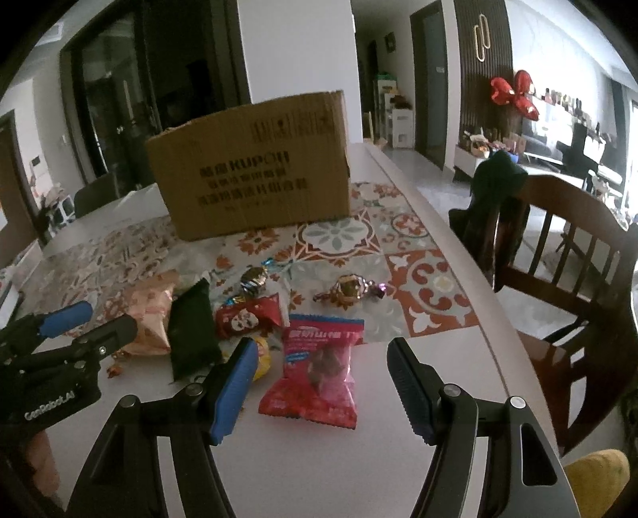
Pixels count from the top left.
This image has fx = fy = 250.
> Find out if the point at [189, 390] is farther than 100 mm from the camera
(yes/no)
no
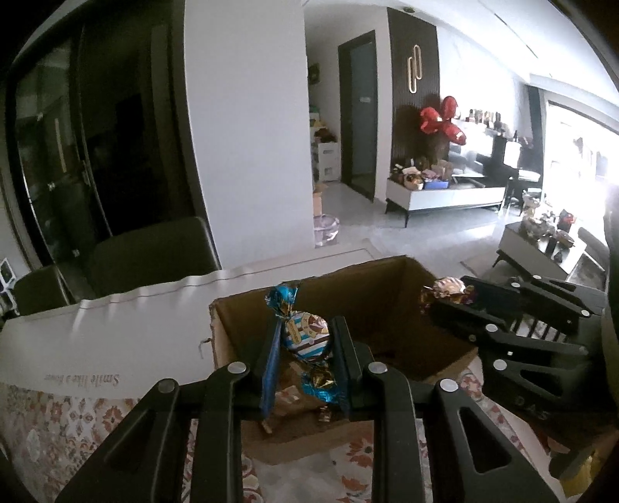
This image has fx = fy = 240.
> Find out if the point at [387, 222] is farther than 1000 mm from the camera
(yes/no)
yes
